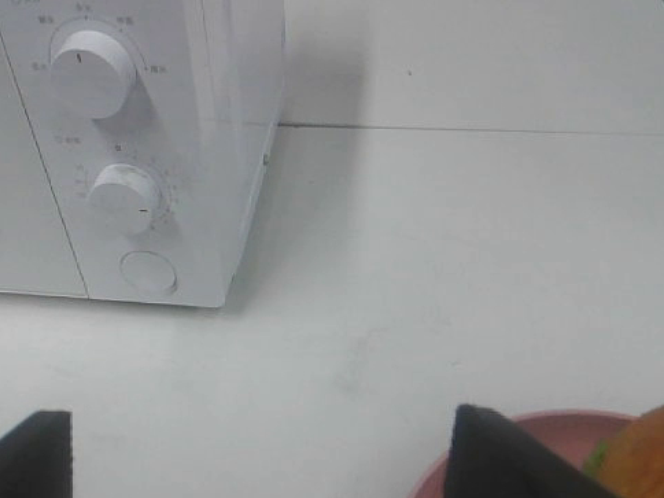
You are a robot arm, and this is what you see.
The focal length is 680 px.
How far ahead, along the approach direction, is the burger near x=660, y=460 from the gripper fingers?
Approx. 12.4 cm.
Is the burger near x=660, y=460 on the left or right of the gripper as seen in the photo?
Confirmed: right.
